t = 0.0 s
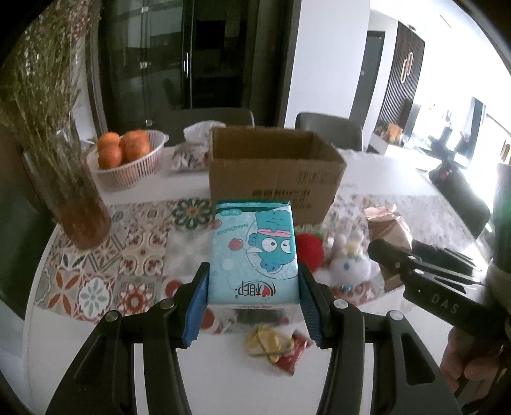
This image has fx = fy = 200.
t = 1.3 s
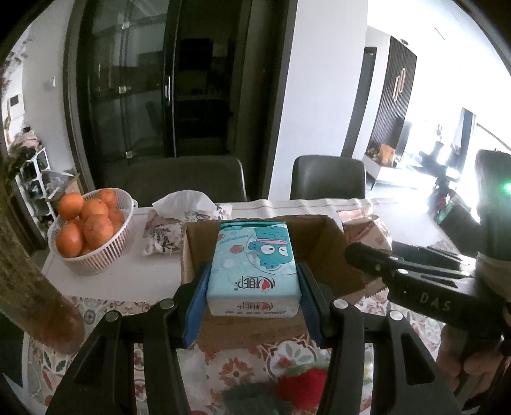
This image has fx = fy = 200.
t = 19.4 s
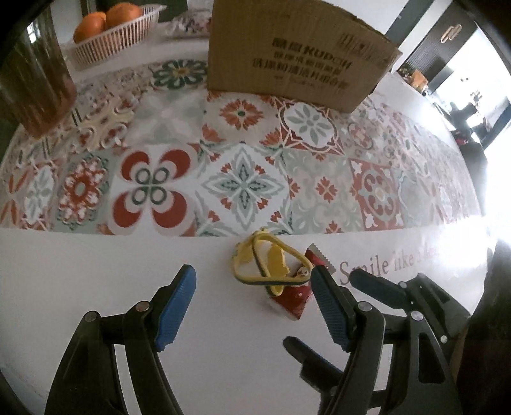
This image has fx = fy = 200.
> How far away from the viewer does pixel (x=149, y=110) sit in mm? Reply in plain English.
That's 195 millimetres.
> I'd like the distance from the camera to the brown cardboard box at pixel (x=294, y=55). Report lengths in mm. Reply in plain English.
Roughly 166 millimetres.
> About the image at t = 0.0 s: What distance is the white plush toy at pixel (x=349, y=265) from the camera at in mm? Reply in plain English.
I'd estimate 279 millimetres.
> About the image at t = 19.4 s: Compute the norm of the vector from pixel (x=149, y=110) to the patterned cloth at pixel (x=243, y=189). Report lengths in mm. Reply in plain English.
Somewhere around 160 millimetres.
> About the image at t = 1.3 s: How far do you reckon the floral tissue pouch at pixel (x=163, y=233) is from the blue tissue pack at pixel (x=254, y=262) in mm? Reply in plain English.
It comes to 326 millimetres.
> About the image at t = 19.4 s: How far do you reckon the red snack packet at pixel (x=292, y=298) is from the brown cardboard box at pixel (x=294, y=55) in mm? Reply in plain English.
My estimate is 257 millimetres.
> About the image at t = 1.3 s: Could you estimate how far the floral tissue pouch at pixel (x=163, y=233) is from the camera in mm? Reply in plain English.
Its depth is about 376 millimetres.
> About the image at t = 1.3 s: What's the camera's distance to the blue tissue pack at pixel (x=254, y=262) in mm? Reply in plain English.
109 millimetres from the camera.
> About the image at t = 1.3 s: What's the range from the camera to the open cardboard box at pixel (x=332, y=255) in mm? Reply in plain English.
Looks like 305 millimetres.
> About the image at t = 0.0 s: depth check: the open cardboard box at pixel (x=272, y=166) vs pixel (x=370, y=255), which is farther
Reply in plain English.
The more distant is the open cardboard box at pixel (x=272, y=166).
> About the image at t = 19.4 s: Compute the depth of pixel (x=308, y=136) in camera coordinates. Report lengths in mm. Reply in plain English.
Estimated at 227 millimetres.
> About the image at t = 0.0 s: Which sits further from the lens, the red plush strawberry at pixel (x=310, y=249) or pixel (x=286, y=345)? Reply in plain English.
The more distant is the red plush strawberry at pixel (x=310, y=249).
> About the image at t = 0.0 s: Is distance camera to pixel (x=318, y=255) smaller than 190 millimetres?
nope
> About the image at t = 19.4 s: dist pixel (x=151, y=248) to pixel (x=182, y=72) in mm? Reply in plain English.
roughly 258 millimetres
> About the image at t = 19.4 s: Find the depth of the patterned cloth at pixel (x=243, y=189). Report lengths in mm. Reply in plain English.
About 188 millimetres.
